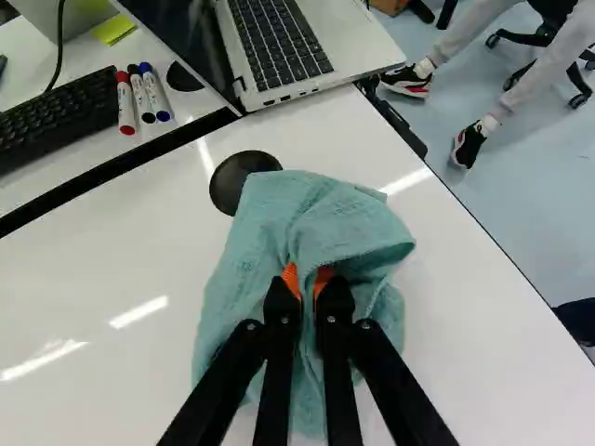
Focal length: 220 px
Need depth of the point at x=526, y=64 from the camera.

135.9 centimetres

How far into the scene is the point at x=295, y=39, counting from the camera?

31.8 centimetres

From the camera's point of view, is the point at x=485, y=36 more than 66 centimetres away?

Yes

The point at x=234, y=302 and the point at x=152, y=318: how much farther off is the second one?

4.2 centimetres

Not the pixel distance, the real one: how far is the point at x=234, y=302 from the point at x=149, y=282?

12.0 centimetres

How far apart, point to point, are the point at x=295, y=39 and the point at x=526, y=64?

193.8 centimetres

